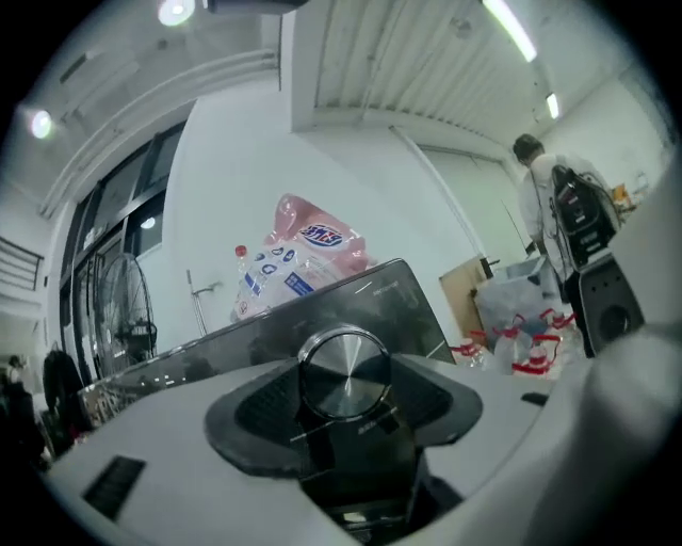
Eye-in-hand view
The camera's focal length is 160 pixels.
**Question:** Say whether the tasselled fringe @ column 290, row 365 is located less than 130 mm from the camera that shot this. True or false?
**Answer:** not in the image

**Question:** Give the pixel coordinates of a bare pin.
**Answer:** no bare pin visible

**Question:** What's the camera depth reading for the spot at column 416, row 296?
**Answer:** approx. 142 mm

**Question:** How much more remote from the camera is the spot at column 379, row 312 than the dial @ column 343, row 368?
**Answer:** approx. 41 mm

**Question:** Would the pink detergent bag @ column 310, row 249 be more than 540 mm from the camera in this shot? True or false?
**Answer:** false

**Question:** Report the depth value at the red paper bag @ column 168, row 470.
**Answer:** no red paper bag visible

